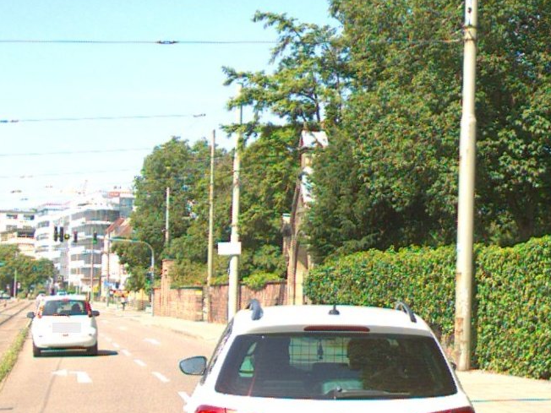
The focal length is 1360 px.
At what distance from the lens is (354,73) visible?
4936 centimetres

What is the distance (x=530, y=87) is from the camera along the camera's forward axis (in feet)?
144

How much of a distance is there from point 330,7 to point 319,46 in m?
1.76

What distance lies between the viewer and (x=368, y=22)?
4141 cm

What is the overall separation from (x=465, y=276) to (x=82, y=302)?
13622 mm

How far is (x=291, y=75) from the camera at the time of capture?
156 ft

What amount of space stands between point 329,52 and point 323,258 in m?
10.6

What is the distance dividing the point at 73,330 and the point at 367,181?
401 inches

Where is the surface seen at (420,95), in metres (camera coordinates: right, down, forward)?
(4.15, -3.05, 38.98)

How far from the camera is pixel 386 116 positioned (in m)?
38.6

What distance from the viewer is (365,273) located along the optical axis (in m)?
35.4

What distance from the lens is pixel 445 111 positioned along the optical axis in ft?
121

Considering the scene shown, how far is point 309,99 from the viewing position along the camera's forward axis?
4906 cm

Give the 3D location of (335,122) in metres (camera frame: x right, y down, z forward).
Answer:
(2.13, -2.81, 48.12)

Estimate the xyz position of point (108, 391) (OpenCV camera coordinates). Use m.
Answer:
(-2.52, 2.68, 20.96)

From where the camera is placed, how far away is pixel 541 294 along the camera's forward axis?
23.5 meters
